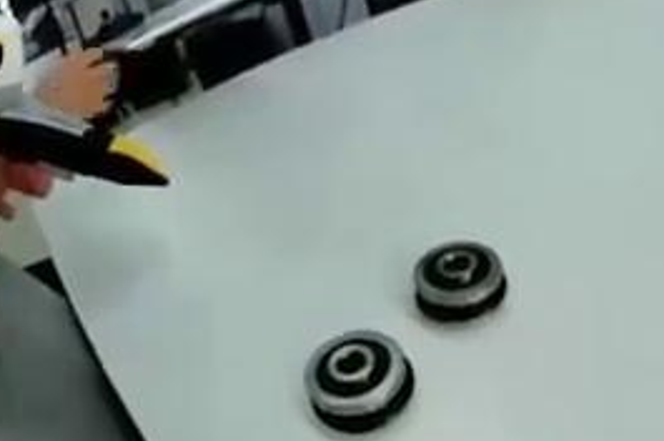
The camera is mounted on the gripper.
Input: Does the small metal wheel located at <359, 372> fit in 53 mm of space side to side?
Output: Yep
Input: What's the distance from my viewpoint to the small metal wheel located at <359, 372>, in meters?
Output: Approx. 0.205 m
